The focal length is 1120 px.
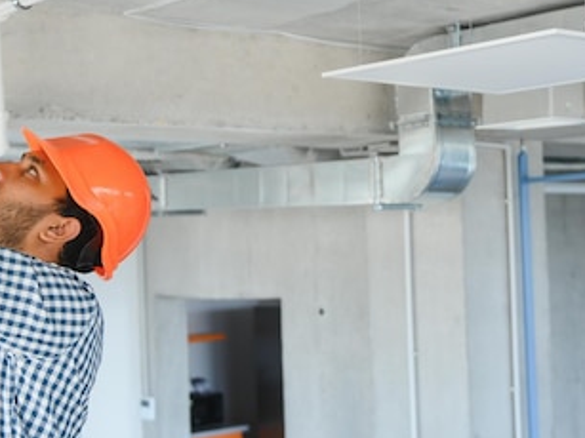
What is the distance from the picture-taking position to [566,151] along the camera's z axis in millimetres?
6915

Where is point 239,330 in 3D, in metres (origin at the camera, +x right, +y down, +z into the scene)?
(-0.48, 1.00, 10.14)

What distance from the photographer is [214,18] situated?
4410mm

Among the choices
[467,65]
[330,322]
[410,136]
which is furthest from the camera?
[330,322]

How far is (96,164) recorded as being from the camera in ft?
6.49

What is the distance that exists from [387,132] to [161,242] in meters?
2.62

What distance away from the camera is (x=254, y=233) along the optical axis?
268 inches

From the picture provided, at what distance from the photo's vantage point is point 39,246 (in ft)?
6.46

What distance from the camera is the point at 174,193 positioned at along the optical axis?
20.5 feet

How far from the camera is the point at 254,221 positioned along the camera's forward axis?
268 inches

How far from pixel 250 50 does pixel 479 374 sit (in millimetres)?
2029

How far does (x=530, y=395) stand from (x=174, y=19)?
2.71m

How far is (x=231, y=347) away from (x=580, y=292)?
320 cm

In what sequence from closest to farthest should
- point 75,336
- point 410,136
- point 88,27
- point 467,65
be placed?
point 75,336 < point 467,65 < point 88,27 < point 410,136

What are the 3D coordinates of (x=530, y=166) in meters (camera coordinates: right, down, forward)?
(1.23, -0.27, 5.82)

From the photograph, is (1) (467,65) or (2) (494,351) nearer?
(1) (467,65)

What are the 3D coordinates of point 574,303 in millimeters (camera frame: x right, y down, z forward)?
(2087, 626, 8376)

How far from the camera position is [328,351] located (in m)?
6.26

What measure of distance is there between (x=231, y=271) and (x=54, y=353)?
5120mm

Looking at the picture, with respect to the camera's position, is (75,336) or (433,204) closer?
(75,336)

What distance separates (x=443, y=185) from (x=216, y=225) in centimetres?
239

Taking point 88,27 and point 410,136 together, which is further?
point 410,136

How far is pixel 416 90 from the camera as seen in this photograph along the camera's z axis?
16.2 ft
